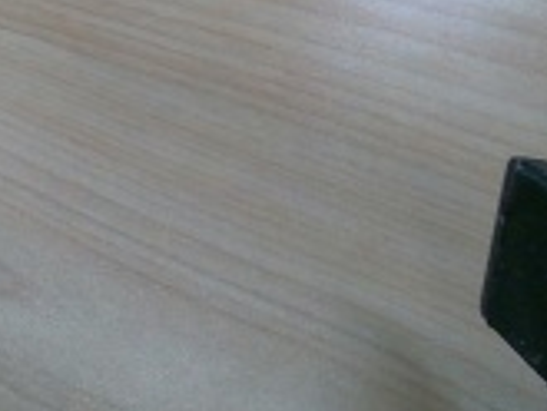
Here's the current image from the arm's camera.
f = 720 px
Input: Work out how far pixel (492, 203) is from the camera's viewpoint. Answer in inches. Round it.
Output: 5 in
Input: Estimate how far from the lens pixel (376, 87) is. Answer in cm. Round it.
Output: 14 cm
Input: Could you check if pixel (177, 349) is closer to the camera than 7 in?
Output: Yes
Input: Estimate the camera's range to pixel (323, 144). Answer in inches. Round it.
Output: 5 in
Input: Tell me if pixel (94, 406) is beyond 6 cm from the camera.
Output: Yes
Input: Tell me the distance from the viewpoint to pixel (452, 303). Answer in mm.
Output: 122 mm
